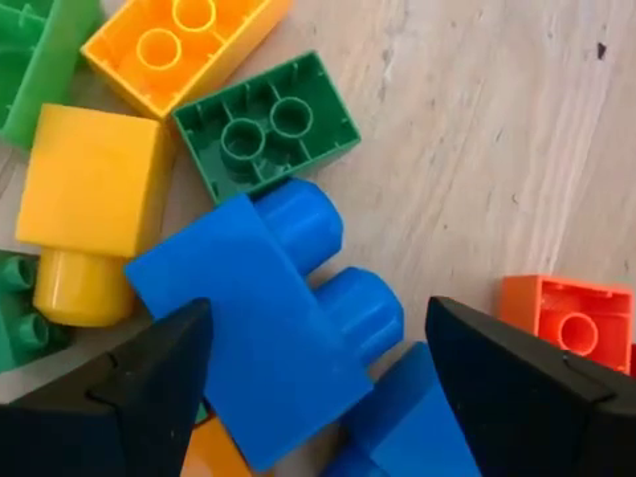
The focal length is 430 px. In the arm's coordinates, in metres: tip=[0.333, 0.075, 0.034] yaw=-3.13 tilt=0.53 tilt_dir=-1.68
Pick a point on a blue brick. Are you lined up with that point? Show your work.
Blue brick: at (247, 318)
Where the gripper would land: (314, 314)
Gap right in the image ~ -0.018 m
Gap up in the image ~ -0.001 m
Image right, in the arm's axes = (cos(yaw), sin(yaw)) = (cos(-3.13), sin(-3.13)) = (-1.000, -0.012)
Image up, in the arm's axes = (-sin(yaw), cos(yaw)) = (0.012, -1.000)
Move = gap right * image right + gap up * image up = -0.018 * (-1.000, -0.012) + (-0.001) * (0.012, -1.000) = (0.018, 0.001) m
Target = tip + move = (0.333, 0.075) + (0.018, 0.001) = (0.351, 0.076) m
Distance to move = sqrt(0.018**2 + 0.001**2) = 0.018 m
Lined up (within 0.02 m)? 0.018 < 0.02, so yes
